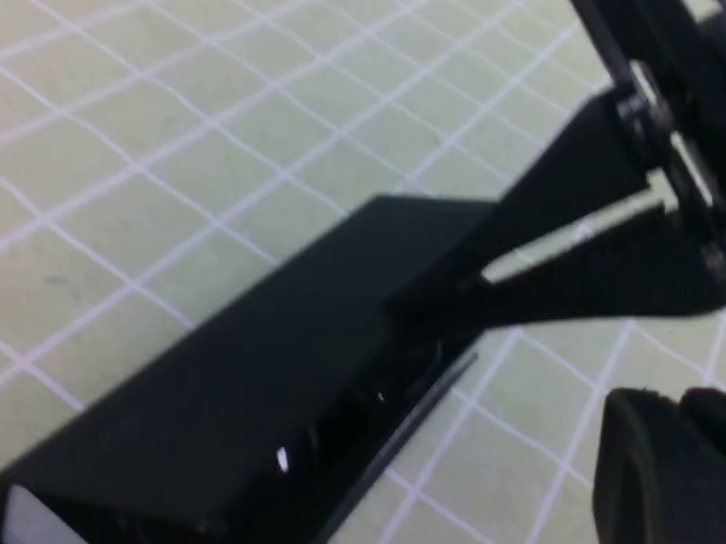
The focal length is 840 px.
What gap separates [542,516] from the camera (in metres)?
0.27

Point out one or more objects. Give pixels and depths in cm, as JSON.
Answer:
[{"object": "flat black lid", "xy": [286, 349], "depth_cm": 21.8}]

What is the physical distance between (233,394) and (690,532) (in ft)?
0.46

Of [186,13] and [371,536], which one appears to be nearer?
[371,536]

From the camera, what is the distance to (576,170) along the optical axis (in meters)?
0.17

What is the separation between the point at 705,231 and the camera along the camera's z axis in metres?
0.17

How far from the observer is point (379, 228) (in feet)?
0.90

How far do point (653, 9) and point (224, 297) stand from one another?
177mm

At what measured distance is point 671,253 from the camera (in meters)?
0.17

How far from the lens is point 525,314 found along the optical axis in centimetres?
18.7

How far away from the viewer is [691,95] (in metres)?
0.16

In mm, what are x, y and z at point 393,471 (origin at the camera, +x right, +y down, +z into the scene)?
(10, 62, 262)

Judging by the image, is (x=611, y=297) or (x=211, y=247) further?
(x=211, y=247)

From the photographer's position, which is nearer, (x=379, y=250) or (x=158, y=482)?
(x=158, y=482)

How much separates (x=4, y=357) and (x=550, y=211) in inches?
6.43

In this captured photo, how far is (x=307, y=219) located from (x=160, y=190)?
0.191ft

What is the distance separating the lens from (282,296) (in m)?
0.24

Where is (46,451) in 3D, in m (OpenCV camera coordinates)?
(-0.073, 0.042, 0.194)
